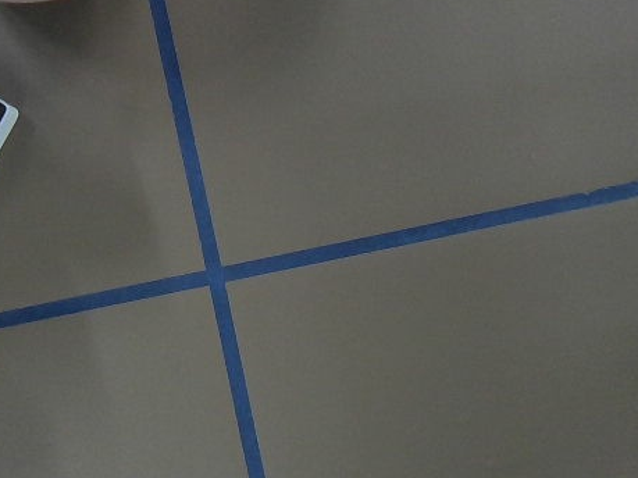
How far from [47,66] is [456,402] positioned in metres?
0.325

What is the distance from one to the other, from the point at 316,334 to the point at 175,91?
0.172 meters

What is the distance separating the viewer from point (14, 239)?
1.280 ft

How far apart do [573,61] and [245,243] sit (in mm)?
231

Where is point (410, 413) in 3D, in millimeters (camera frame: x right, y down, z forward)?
(56, 107, 396)

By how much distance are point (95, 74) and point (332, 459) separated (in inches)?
10.94

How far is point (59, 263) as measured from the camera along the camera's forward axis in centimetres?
39.1

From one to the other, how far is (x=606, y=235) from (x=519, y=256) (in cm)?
5.5

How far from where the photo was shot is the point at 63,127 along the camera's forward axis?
0.394m

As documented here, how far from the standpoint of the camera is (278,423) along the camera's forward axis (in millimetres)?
393

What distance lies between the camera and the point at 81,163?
1.291 ft

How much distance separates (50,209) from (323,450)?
22.4 centimetres

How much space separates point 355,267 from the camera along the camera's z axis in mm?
398

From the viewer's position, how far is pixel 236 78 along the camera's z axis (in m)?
0.399

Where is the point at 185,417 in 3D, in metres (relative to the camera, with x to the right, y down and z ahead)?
(-0.082, 0.110, 0.391)

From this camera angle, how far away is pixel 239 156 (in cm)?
39.8

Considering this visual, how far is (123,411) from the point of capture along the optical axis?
39.0cm

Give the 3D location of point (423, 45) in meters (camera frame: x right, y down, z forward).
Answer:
(0.064, -0.119, 0.404)
